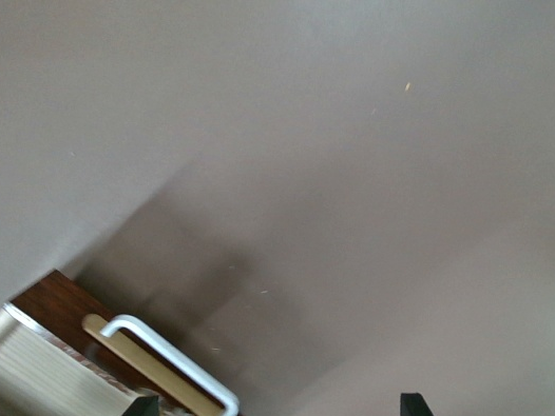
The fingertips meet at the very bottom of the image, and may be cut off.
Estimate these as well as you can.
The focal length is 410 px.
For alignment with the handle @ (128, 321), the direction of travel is left.
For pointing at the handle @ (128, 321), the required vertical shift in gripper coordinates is down.
